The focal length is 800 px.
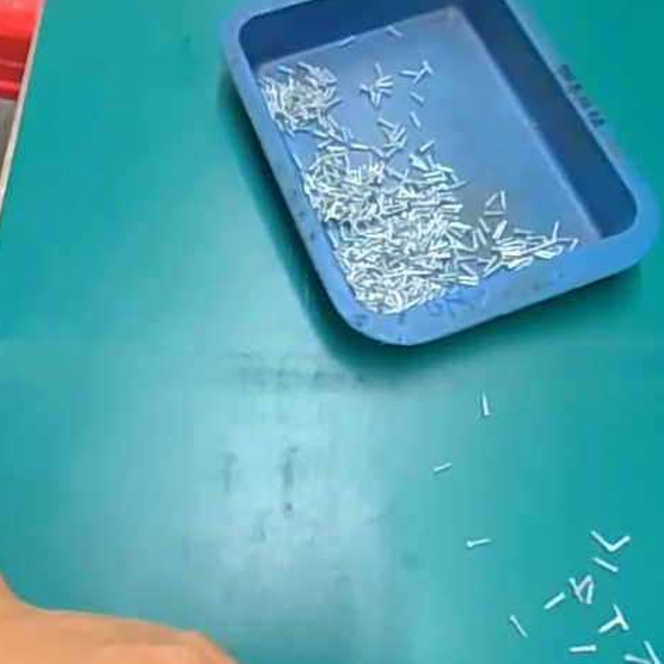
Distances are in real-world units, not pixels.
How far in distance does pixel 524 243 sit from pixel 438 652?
0.14 m

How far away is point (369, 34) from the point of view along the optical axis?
0.33m

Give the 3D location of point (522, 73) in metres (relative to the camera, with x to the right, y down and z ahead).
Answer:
(0.076, -0.103, 0.322)

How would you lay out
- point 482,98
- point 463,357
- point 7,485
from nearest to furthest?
1. point 7,485
2. point 463,357
3. point 482,98

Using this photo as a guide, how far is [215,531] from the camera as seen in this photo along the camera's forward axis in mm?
260

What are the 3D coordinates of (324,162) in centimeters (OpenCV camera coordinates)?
(-0.3, -6.6, 30.8)

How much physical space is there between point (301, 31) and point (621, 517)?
21.8 cm

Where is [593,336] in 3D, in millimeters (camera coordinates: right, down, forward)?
(92, 1, 292)

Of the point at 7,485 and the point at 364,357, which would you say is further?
the point at 364,357

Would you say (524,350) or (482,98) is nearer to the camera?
(524,350)

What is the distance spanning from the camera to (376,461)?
271mm

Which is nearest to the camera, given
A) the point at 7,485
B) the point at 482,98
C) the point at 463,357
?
the point at 7,485

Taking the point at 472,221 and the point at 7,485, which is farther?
the point at 472,221

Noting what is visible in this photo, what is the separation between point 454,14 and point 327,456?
0.645 feet

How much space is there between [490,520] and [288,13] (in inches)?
8.07

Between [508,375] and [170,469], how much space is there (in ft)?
0.40

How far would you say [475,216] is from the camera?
30.1cm

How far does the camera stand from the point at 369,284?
29.0cm

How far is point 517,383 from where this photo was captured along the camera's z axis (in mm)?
285

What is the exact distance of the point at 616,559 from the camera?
26.6cm

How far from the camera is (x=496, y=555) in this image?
263 mm

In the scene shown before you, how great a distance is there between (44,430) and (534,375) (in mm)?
169

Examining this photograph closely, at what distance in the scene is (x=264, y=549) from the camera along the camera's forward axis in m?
0.26
